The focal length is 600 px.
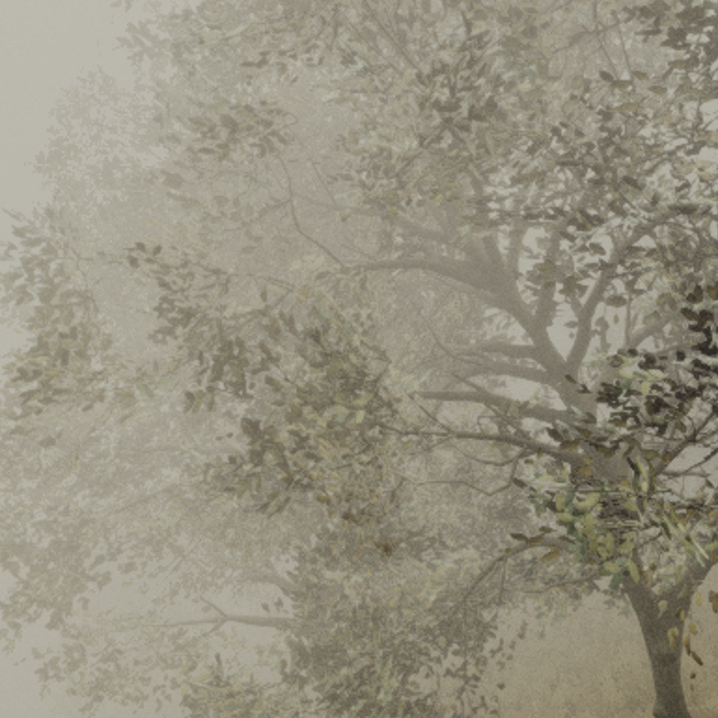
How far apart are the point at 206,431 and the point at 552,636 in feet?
41.2

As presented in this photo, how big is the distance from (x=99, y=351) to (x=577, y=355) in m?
7.84

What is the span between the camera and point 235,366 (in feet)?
24.0

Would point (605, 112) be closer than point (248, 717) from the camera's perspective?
Yes

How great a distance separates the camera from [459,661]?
21.3m

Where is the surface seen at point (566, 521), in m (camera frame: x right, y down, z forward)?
(1.92, 1.44, 5.61)

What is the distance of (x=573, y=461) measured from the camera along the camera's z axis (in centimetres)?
852

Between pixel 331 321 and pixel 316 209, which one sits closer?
pixel 331 321

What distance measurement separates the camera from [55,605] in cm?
1389

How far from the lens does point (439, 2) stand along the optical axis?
10.9m

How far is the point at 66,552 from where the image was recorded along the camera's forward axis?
14009 millimetres

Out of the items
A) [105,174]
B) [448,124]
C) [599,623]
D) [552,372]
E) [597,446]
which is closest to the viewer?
[597,446]

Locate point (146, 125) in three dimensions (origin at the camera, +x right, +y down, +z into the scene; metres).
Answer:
(-5.25, -5.89, 14.74)

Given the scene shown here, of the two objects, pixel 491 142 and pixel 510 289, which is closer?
pixel 491 142

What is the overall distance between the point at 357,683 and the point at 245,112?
8.57m

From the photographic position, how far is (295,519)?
11.8 metres

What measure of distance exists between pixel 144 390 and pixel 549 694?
12.3 metres

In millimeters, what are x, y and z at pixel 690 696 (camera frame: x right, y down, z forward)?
(6554, 6478, 12238)

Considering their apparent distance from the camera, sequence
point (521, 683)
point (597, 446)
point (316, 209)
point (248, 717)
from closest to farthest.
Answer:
point (597, 446), point (248, 717), point (316, 209), point (521, 683)

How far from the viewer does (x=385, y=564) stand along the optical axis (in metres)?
12.0

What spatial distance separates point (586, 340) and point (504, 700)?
11.0 meters

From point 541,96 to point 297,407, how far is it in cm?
504
